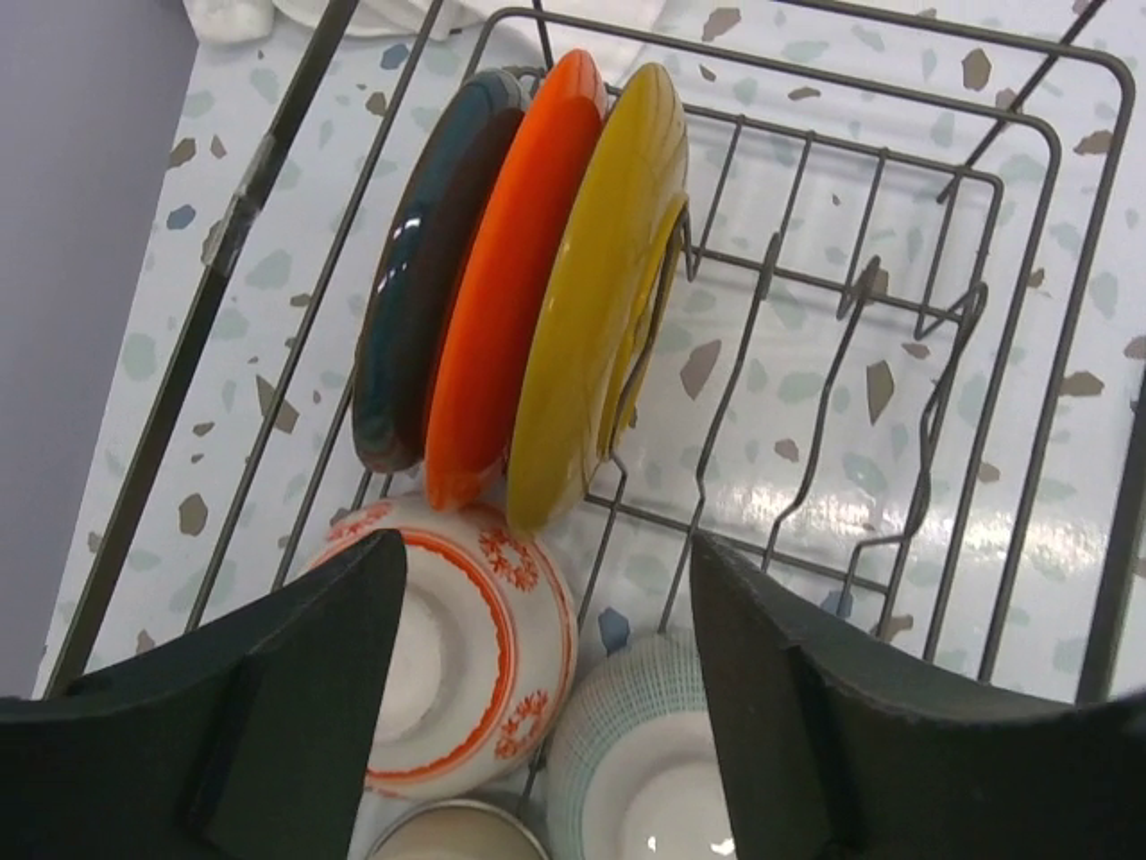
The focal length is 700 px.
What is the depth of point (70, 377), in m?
0.33
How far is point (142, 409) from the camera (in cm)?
32.7
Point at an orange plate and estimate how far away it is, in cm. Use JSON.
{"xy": [539, 180], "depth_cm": 16.4}
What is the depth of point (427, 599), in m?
0.21
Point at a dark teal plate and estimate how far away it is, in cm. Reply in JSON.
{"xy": [455, 174], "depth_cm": 18.1}
